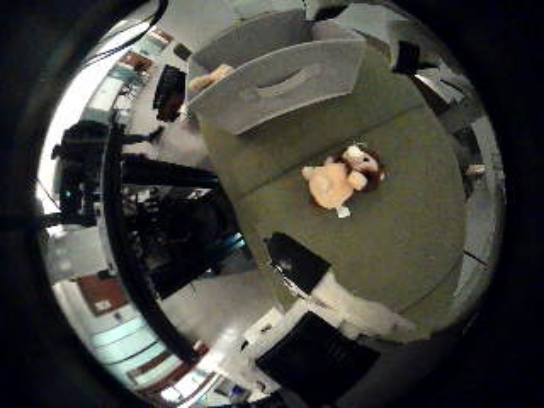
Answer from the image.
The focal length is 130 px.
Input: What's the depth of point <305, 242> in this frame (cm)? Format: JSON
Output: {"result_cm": 28.3}
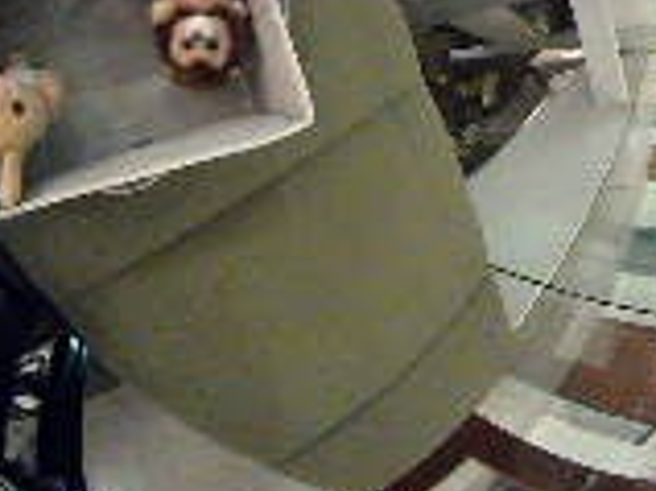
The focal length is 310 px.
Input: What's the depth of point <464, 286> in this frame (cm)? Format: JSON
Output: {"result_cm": 80.2}
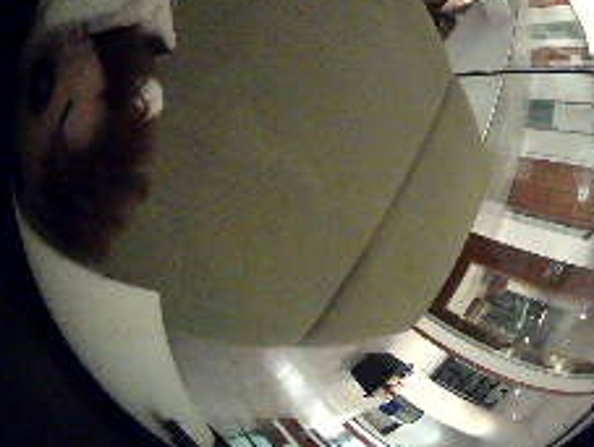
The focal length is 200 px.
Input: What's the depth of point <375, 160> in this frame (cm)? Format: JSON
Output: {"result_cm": 28.1}
